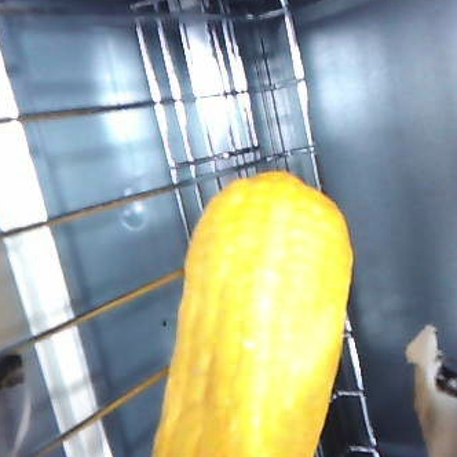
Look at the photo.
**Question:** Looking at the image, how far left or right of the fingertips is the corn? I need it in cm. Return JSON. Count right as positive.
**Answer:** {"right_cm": 0.8}

